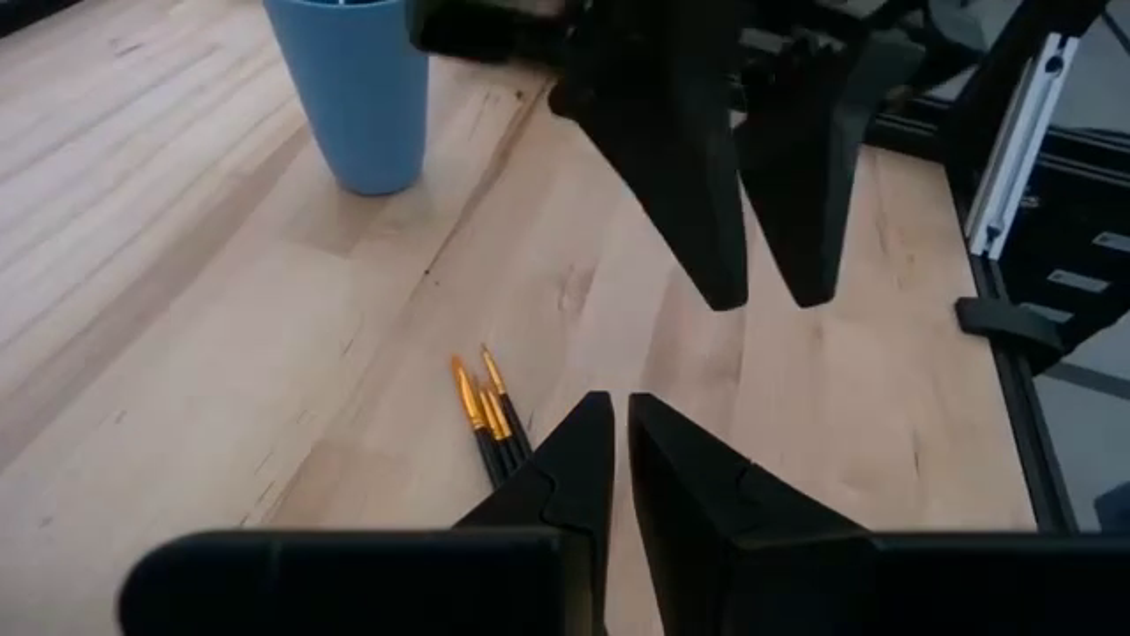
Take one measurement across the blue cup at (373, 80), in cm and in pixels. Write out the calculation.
Physical span ≈ 7.1 cm
Opposite edges: (302, 105), (426, 63)
Span in the image = √((426 − 302)² + (105 − 63)²) = 131 px
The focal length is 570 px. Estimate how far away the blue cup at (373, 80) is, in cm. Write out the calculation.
Depth = focal length × physical span / span in the image = 570 × 7.1 / 131 = 30.9 cm
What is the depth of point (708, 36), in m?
0.132
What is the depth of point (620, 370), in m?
0.300
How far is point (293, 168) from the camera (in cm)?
37.0
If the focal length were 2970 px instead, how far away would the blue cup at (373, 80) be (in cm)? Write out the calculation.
Depth = focal length × physical span / span in the image = 2970 × 7.1 / 131 = 161.0 cm
